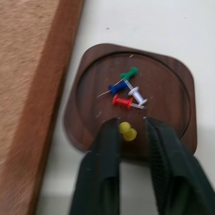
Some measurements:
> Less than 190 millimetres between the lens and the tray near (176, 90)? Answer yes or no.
Yes
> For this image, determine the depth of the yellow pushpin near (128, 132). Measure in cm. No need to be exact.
10 centimetres
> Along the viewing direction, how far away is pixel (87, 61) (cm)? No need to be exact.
13 centimetres
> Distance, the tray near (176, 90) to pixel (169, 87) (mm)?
5 millimetres
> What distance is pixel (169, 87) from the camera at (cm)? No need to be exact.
13 centimetres
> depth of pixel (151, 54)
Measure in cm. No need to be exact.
14 centimetres
